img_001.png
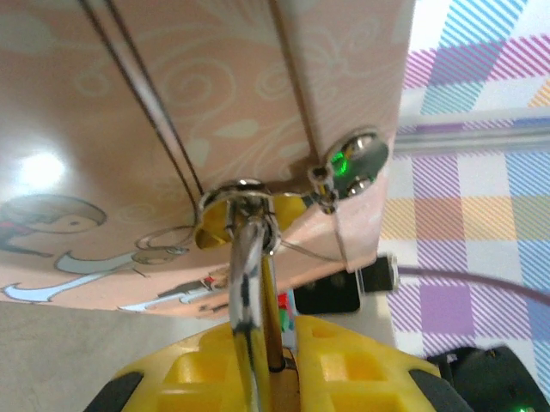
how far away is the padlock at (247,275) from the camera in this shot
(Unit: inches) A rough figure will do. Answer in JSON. {"result_in": 2}
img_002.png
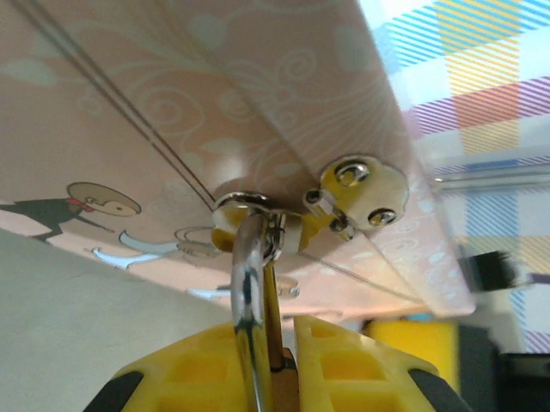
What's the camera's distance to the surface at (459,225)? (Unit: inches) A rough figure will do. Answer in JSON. {"result_in": 28}
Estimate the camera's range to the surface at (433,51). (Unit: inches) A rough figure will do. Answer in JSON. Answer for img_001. {"result_in": 19}
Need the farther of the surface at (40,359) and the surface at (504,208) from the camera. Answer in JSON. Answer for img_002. {"result": "surface at (504,208)"}
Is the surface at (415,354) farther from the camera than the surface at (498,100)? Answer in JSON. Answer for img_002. {"result": false}
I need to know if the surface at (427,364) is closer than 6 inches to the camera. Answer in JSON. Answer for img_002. {"result": true}
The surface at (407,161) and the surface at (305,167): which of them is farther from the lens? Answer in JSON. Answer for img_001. {"result": "surface at (407,161)"}
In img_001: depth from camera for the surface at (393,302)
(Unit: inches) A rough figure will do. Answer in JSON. {"result_in": 26}
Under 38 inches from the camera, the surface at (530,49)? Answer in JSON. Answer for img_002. {"result": true}
